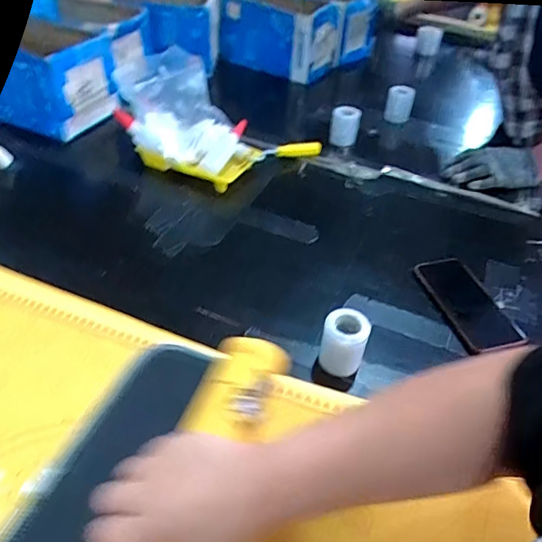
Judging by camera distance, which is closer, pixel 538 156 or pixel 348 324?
pixel 348 324

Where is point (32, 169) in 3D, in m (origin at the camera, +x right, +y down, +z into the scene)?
(-0.408, -0.173, 0.841)

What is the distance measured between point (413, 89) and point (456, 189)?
1.066ft

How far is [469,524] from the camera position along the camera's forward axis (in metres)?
0.414

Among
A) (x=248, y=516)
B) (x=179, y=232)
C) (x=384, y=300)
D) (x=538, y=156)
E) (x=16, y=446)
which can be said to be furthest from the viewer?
(x=538, y=156)

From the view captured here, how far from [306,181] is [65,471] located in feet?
1.975

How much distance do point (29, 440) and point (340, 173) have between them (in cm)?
64.2

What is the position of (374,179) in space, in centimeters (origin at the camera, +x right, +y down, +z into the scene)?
(18.5, -16.3, 87.8)

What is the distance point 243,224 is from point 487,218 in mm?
409

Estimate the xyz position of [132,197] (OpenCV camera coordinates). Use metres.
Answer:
(-0.233, -0.124, 0.825)

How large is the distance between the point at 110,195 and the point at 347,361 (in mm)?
484

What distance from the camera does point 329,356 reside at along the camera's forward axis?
0.588m

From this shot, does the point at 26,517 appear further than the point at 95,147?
No

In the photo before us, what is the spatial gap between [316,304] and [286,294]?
46 mm

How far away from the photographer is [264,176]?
88.6 centimetres

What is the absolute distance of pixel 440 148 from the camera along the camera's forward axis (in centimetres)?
103.5

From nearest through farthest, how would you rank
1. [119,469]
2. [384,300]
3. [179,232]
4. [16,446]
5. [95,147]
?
[119,469] → [16,446] → [384,300] → [179,232] → [95,147]

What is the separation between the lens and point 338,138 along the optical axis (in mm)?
972

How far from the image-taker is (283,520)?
1.109 ft

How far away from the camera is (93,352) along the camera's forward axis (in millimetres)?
513

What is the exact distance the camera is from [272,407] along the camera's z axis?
19.01 inches

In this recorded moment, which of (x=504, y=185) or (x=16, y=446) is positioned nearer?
(x=16, y=446)

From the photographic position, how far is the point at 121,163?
843 millimetres
